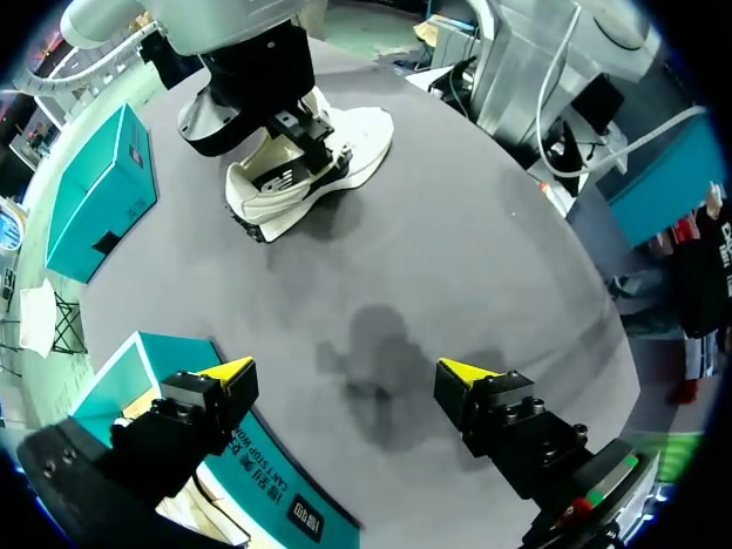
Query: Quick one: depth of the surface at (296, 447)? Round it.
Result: About 0.26 m.
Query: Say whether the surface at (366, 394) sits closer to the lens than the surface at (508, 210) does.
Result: Yes.
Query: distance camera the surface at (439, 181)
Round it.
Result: About 0.37 m.
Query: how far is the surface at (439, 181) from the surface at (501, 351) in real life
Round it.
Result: About 0.28 m.
